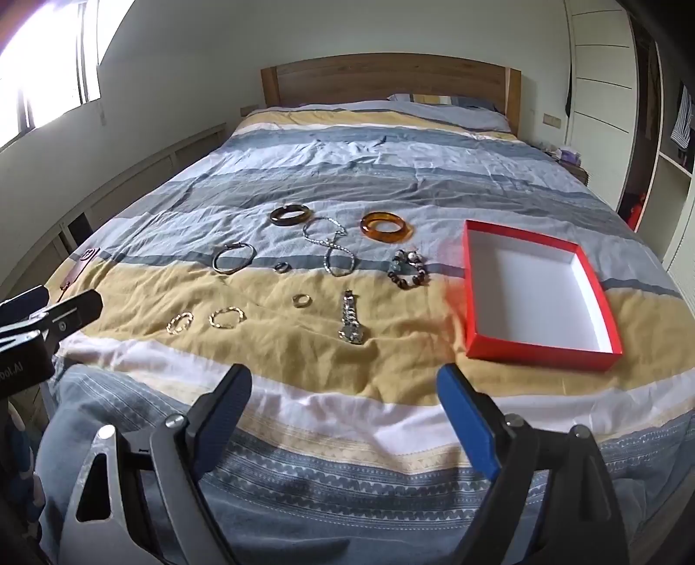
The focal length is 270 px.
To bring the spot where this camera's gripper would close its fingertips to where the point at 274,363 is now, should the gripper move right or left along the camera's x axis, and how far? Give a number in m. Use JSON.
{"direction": "left", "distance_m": 0.065}

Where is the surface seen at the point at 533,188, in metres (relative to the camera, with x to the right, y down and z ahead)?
(0.510, -0.280, 0.545)

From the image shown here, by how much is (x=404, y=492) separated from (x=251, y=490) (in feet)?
0.374

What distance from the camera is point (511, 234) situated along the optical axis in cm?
32.8

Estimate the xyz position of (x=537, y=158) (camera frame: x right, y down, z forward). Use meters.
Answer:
(0.801, -0.555, 0.785)

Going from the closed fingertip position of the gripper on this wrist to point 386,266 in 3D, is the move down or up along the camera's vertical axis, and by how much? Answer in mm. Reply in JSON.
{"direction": "up", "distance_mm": 70}

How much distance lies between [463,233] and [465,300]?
11.3 cm

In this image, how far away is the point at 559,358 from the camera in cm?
19.4

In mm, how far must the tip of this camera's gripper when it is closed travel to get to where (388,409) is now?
105

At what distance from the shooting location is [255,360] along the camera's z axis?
0.236m

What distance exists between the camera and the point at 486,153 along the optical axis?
2.559 ft

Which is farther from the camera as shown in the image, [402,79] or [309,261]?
[402,79]

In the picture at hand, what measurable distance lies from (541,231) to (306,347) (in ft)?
1.442

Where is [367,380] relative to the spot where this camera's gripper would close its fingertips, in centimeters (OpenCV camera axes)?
(1.9, 4.1, 9.9)

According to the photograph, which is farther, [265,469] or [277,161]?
[277,161]

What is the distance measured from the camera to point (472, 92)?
49.16 inches

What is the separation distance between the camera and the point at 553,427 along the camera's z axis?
0.526 feet

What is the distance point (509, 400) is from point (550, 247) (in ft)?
0.867

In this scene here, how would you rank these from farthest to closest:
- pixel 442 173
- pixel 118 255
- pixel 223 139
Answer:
pixel 223 139, pixel 442 173, pixel 118 255

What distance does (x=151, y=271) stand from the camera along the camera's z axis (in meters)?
0.379

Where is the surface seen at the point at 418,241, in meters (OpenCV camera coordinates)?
(0.110, -0.075, 0.379)

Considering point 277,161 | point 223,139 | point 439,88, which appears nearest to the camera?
point 277,161

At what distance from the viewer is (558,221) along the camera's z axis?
398mm

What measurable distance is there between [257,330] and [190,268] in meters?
0.198

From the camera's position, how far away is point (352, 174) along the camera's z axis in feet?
1.972

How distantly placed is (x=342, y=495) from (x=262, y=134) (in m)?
1.459

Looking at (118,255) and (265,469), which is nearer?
(265,469)
